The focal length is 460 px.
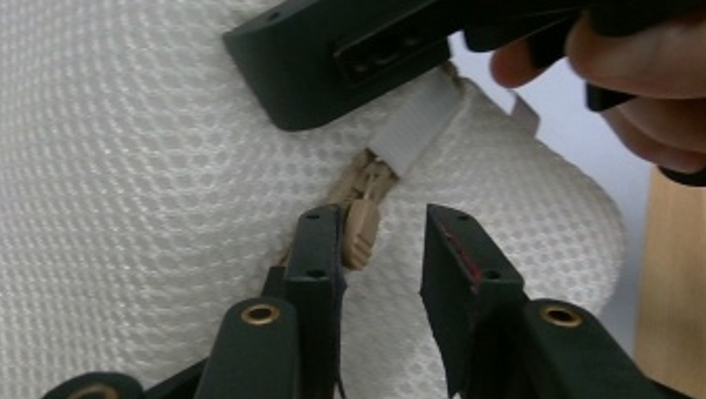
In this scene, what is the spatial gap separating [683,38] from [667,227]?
0.227m

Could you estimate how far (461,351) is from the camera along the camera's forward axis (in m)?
0.078

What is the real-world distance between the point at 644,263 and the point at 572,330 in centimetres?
21.0

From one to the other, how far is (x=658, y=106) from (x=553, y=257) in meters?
0.044

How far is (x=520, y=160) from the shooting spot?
124 mm

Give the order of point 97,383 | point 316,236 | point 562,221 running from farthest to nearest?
point 562,221, point 316,236, point 97,383

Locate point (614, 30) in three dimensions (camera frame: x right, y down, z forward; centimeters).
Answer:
(4.3, -2.8, 7.8)

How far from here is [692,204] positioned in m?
0.282

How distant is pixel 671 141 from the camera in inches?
4.60

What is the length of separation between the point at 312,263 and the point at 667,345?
212 millimetres

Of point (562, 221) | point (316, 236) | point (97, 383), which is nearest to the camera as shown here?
point (97, 383)

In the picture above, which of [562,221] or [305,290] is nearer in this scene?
[305,290]

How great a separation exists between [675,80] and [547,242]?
5.3 cm

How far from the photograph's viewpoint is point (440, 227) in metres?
0.090

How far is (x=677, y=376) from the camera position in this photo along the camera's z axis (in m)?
0.201

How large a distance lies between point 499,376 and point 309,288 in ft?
0.117

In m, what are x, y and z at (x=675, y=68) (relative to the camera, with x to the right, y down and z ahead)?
(0.055, -0.022, 0.080)

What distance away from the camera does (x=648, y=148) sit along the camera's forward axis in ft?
0.410

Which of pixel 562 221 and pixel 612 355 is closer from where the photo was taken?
pixel 612 355

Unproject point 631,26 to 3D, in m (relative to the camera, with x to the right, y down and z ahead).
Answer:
(0.045, -0.028, 0.076)

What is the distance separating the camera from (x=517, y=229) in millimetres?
122

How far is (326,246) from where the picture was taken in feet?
0.250
